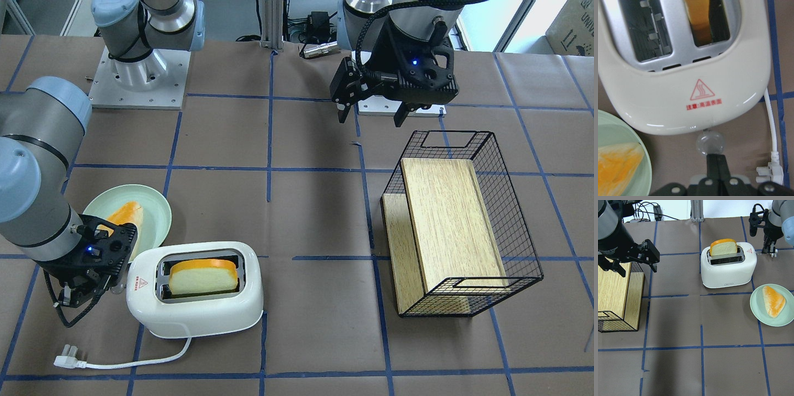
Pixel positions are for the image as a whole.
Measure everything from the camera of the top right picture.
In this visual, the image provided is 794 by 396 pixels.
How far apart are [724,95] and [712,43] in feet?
0.122

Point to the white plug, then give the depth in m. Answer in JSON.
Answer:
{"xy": [770, 173], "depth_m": 0.296}

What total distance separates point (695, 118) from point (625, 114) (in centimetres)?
5.0

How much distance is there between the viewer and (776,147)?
0.974 feet

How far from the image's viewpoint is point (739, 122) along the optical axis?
298 mm

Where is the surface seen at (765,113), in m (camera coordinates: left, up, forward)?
(-0.110, -0.025, 0.297)

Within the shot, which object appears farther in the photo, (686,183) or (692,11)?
(686,183)

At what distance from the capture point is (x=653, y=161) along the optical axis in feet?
0.999

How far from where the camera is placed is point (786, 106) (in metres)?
0.297

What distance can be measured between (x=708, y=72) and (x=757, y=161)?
235 millimetres

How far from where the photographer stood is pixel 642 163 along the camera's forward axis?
291 mm

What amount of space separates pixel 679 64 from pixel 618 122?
7.27 inches

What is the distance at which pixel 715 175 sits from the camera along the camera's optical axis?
0.124 m

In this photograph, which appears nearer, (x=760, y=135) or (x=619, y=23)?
(x=619, y=23)

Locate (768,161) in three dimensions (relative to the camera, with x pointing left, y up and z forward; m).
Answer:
(-0.120, -0.104, 0.308)

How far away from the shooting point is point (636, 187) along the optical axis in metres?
0.300

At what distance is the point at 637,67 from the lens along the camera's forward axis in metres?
0.134

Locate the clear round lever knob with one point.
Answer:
[710,143]

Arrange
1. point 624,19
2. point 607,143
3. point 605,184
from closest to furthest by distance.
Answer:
point 624,19
point 605,184
point 607,143
